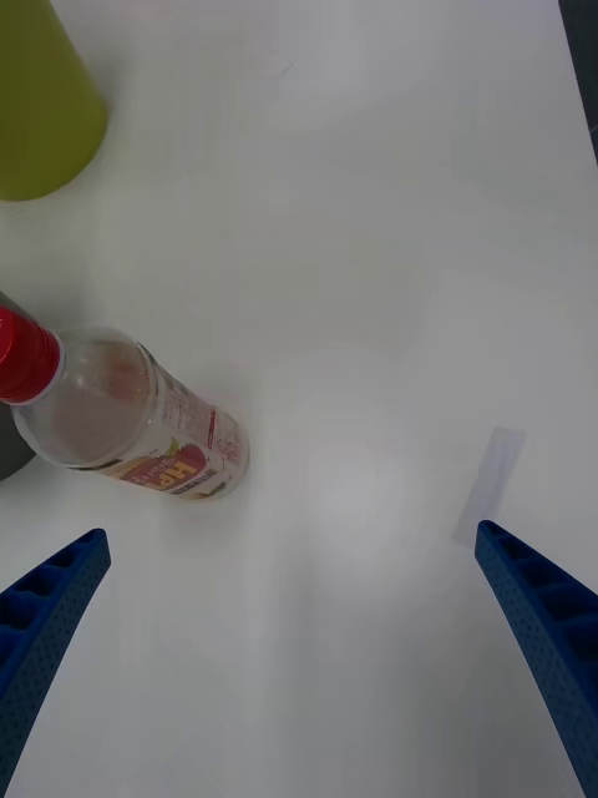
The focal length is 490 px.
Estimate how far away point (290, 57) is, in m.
0.456
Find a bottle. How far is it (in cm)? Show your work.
Pixel: (109, 403)
Edge pixels: (100, 472), (135, 341)
Size in the image = sqrt((135 - 100)^2 + (472 - 341)^2) = 136 px
Physical size: about 6.2 cm
Distance = focal length * physical size / size in the image = 490 * 6.2 / 136 = 22.3 cm
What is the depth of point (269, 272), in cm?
39.7
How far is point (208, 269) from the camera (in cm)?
41.1
